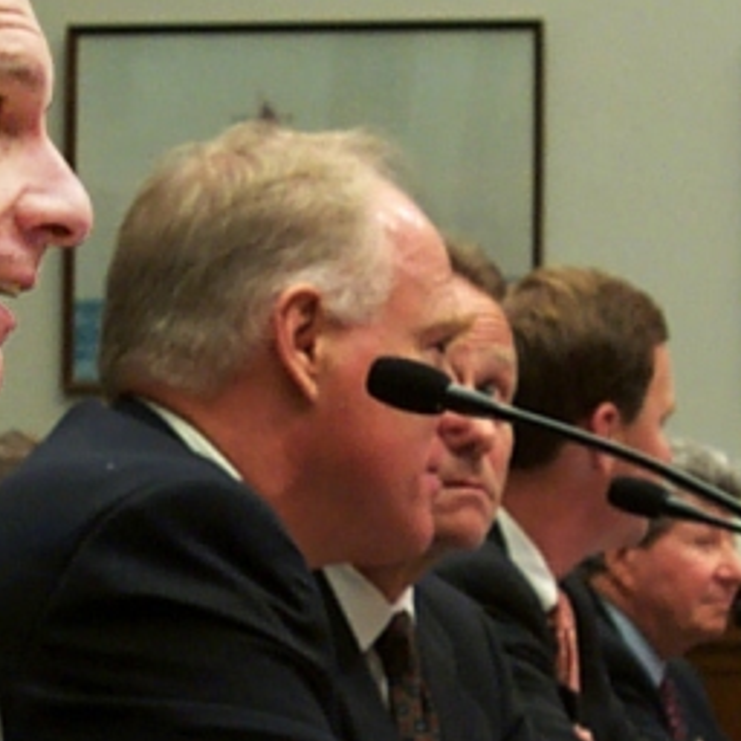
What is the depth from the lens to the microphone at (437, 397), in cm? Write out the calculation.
Edge pixels: (367, 388), (664, 463)
Physical size across the line of sight ~ 28.3 cm
Size in pixels = sqrt((664 - 367)**2 + (463 - 388)**2) = 306 px
Focal length ~ 4810 px
Distance = focal length * physical size / size in pixels = 4810 * 28.3 / 306 = 444.8 cm
